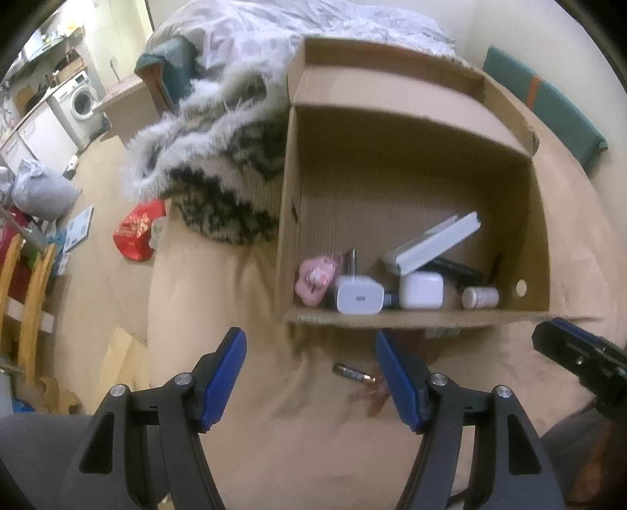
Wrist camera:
Check: the furry patterned blanket nearer than 30cm to camera? Write 1 for yes and 0 for no.
Answer:
1
Locate a red bag with one point.
Answer:
(x=137, y=232)
Is point (x=386, y=94) at less than 10cm from the camera? Write 1 for yes and 0 for no.
Answer:
0
Find the small white bottle and give the pixel.
Answer:
(x=479, y=297)
Could you tell me how far apart point (x=401, y=167) and point (x=336, y=406) really are?
Answer:
28cm.
